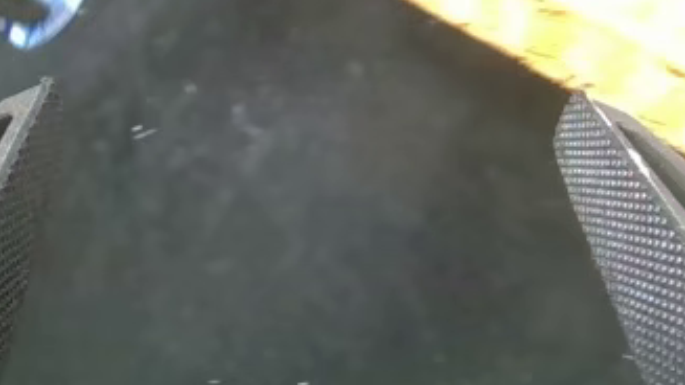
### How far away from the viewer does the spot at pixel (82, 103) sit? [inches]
14.6

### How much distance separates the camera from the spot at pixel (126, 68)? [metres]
0.373

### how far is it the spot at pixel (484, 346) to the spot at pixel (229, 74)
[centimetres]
18.6

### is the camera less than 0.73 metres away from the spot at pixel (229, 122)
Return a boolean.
True

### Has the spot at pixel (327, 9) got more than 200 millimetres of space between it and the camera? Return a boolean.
True

